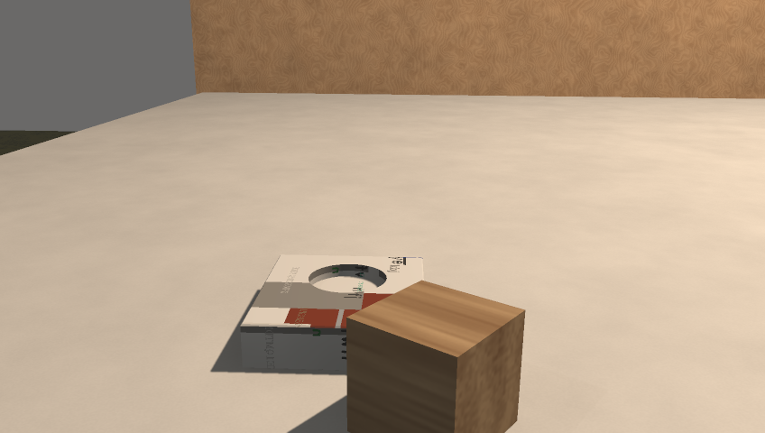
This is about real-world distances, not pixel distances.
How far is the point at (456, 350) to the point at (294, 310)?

0.08m

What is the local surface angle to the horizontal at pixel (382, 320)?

0°

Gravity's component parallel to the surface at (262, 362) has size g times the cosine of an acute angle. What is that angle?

0°

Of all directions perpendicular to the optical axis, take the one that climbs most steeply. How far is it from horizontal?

74°

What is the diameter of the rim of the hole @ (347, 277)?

0.03m

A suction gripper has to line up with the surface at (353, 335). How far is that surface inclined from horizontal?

90°

